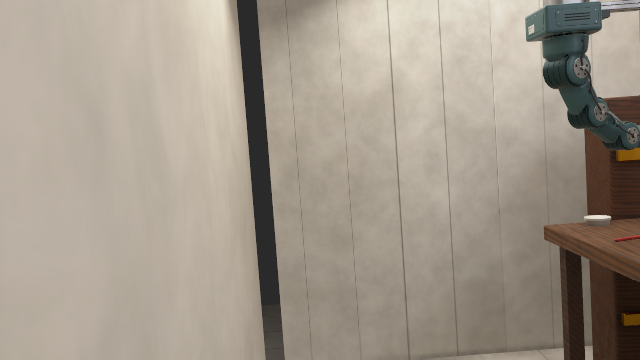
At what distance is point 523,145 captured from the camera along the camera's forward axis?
10.011ft

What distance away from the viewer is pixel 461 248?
3.08 m

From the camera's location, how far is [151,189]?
115.2 cm

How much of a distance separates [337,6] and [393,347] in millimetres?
1742

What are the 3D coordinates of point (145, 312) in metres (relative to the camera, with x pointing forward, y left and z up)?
(1.053, 0.303, -0.230)

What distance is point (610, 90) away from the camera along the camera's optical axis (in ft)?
9.97

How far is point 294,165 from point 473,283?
1094mm

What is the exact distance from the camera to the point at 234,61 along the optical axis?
2.70 metres

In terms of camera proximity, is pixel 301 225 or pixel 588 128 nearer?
pixel 588 128

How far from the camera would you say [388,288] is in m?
3.09

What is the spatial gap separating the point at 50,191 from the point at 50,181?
0.01 meters

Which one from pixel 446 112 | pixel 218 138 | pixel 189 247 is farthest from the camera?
pixel 446 112

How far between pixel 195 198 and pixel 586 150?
1761 millimetres

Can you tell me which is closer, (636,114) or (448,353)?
(636,114)

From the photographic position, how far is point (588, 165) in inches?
100.56

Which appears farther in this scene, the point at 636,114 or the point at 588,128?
the point at 636,114

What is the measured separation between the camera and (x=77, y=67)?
820mm

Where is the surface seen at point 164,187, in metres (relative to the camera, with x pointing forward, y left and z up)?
(1.254, 0.321, -0.015)

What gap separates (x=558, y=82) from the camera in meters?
1.82

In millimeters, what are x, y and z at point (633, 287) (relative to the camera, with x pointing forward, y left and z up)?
(2409, -1244, -427)

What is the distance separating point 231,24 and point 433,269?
1.55 m

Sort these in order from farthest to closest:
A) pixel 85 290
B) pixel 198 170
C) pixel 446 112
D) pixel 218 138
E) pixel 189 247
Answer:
pixel 446 112 > pixel 218 138 > pixel 198 170 > pixel 189 247 > pixel 85 290

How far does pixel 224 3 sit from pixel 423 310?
5.835 feet
